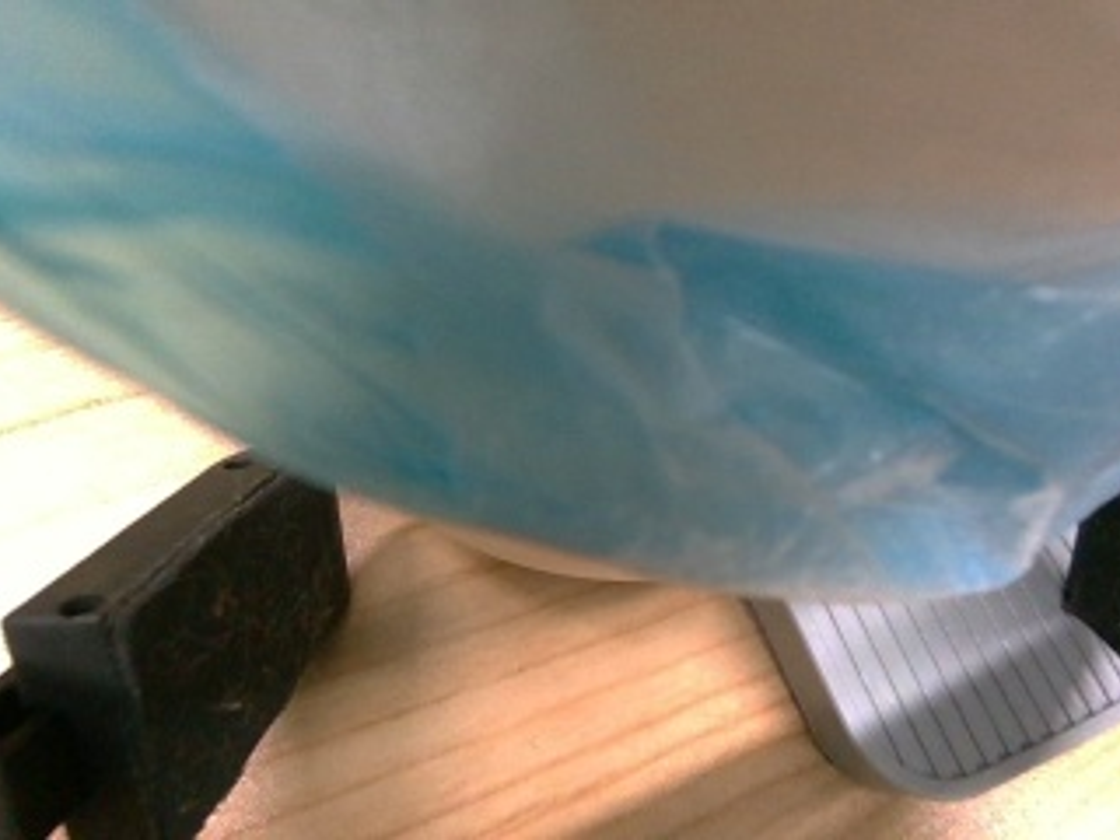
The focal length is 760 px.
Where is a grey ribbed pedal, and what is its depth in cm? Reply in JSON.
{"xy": [953, 684], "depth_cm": 9.4}
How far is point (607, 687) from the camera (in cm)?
9.5
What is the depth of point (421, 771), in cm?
8.8
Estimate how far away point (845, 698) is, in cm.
9.2
